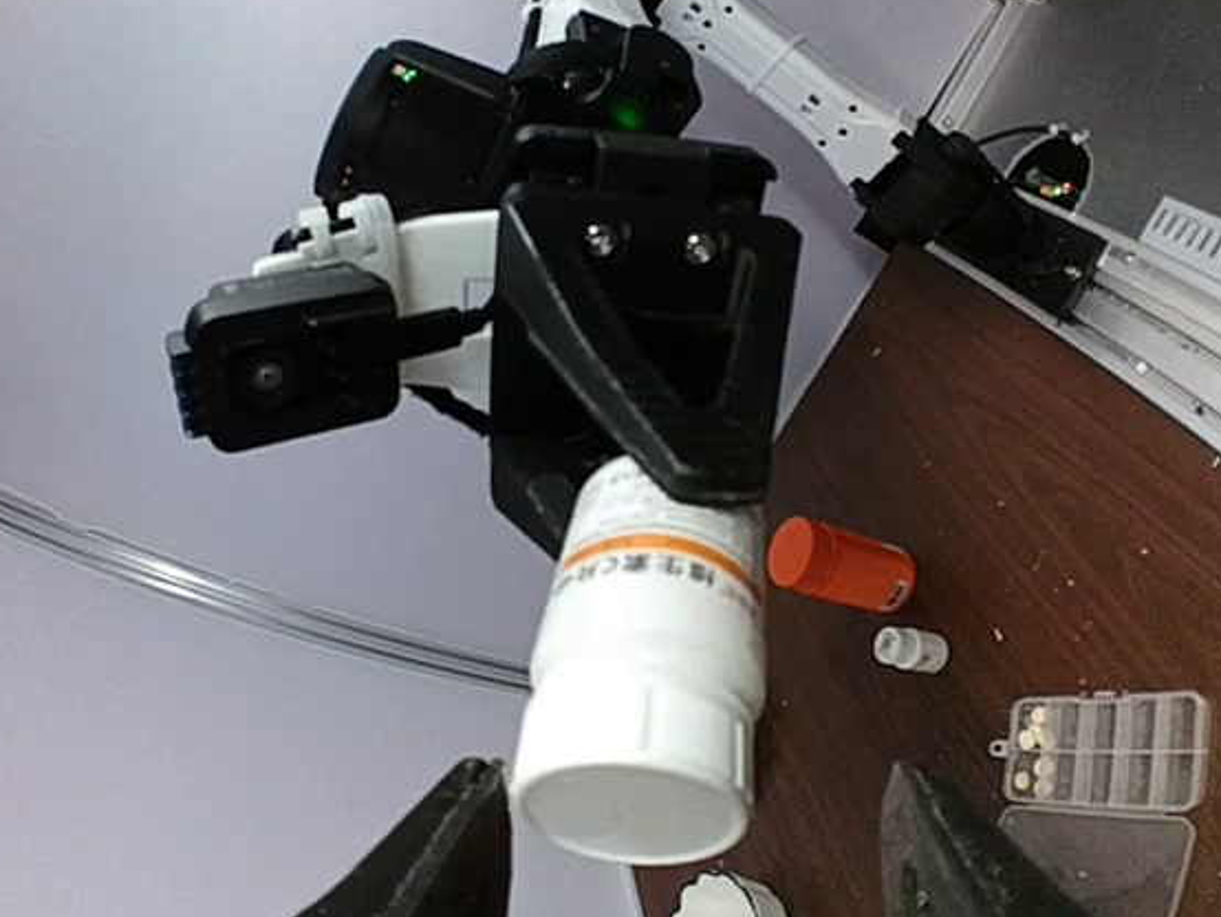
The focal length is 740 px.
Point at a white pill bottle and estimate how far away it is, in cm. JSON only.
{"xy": [633, 768], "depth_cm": 7.4}
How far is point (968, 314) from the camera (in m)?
0.590
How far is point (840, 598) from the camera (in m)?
0.528
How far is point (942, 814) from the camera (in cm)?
7.5
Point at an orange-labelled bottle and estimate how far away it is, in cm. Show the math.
Location: (825, 561)
Endpoints: (832, 600), (852, 535)
Size in pixels = √((852 - 832)² + (600 - 535)²) = 68 px
Actual size ≈ 5.0 cm
Distance from the camera = focal length × actual size / size in pixels = 740 × 5.0 / 68 = 54.4 cm
